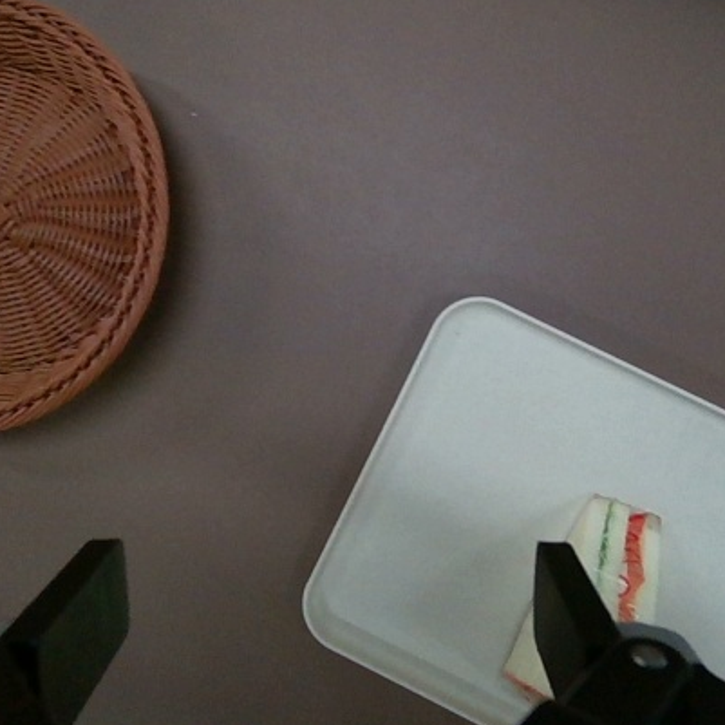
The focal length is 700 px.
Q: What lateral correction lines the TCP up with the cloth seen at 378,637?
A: The camera can't see the cloth from here.
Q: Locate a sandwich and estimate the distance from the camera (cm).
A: 630,536, 45.7 centimetres
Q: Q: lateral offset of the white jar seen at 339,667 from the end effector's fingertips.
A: I can't tell, because I don't see any white jar.
